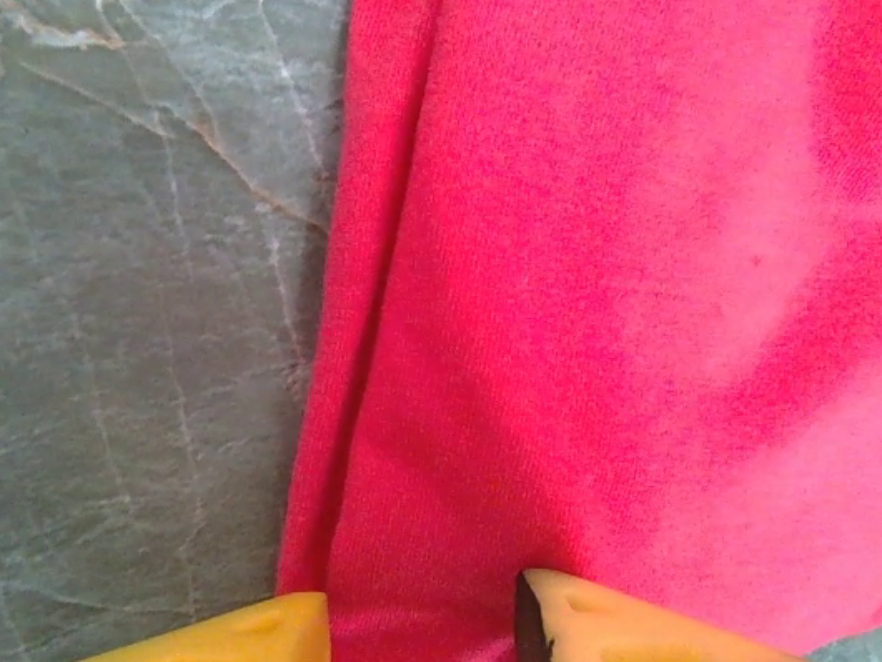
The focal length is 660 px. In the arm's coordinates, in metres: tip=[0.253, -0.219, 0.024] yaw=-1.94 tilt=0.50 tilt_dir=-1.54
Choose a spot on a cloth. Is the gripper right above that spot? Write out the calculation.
Cloth: pixel (638, 341)
Going straight down, the gripper lands at: (410, 593)
Error right in the picture ≈ 0.040 m
Error up in the picture ≈ 0.034 m
Picture right, in the arm's axes = (cos(yaw), sin(yaw)) = (cos(-1.94), sin(-1.94)) = (-0.361, -0.933)
Picture up, in the arm's axes = (-sin(yaw), cos(yaw)) = (0.933, -0.361)
Move = error right · picture right + error up · picture up = 0.040 · (-0.361, -0.933) + 0.034 · (0.933, -0.361) = (0.017, -0.050) m
Target = tip + move = (0.253, -0.219) + (0.017, -0.050) = (0.270, -0.269) m
Distance to move = √(0.017² + (-0.050)²) = 0.053 m
Lined up (within 0.02 m)? 0.053 ≥ 0.02, so no
